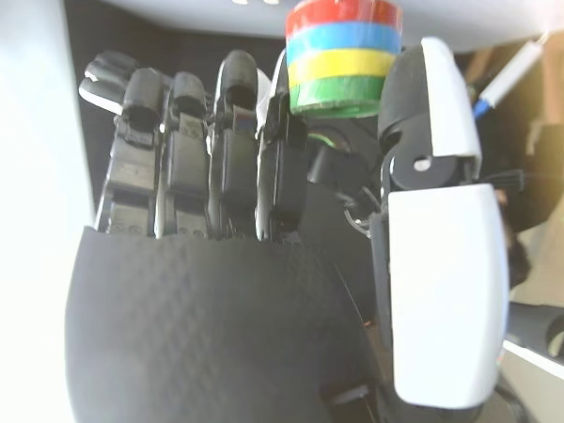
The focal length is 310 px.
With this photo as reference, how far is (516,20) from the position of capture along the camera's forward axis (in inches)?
13.57

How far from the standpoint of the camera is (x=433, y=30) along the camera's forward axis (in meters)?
0.434

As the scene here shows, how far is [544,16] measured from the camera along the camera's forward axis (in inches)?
12.62

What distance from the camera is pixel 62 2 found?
1.258ft

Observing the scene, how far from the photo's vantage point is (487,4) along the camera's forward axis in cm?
30.5

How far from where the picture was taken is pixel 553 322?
439 mm

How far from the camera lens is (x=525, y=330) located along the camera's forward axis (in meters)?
0.457

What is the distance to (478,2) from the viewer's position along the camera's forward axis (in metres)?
0.304

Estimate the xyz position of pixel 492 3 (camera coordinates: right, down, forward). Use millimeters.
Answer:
(205, -204, 301)

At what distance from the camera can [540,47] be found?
0.386 meters

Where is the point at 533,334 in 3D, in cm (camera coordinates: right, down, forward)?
(39.1, 19.0, 45.1)
